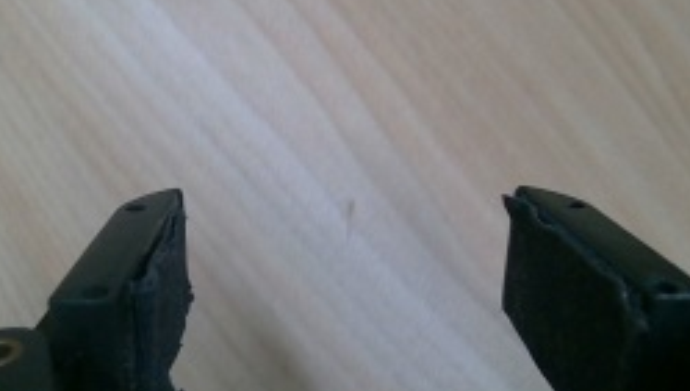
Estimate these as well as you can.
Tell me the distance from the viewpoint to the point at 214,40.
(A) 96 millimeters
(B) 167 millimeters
B
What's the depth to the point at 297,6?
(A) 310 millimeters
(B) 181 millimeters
B
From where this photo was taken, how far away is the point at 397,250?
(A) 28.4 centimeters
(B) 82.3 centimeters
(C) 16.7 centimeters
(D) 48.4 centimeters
C
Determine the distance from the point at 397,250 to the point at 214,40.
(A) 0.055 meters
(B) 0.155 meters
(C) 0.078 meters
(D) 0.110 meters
C
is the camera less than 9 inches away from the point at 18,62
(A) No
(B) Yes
B
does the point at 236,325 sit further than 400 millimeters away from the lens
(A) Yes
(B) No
B
